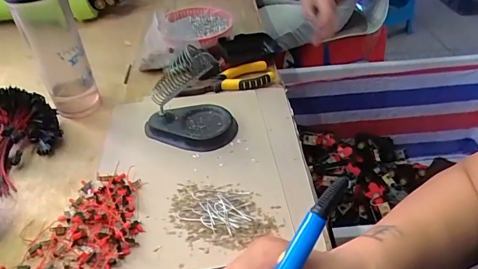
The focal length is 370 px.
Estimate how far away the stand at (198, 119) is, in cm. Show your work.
Opposite edges: (190, 44), (190, 150)
True size ≈ 12.9 cm
Apparent size = 150 - 44 = 106 px
Distance from the camera = focal length · true size / apparent size = 370 · 12.9 / 106 = 45.0 cm
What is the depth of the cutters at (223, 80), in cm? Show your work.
Opposite edges: (179, 93), (275, 74)
True size ≈ 14.8 cm
Apparent size = √((275 - 179)² + (93 - 74)²) = 98 px
Distance from the camera = focal length · true size / apparent size = 370 · 14.8 / 98 = 55.9 cm
